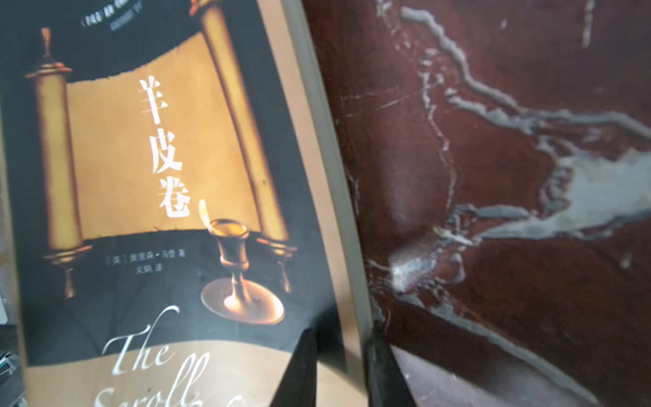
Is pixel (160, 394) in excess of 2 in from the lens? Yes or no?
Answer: Yes.
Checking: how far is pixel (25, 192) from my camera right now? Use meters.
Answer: 0.124
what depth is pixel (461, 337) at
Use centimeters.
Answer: 8.7
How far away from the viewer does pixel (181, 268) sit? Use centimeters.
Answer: 11.5
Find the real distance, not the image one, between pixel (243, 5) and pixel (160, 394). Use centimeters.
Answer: 14.1
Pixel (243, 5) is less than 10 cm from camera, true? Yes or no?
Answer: Yes.
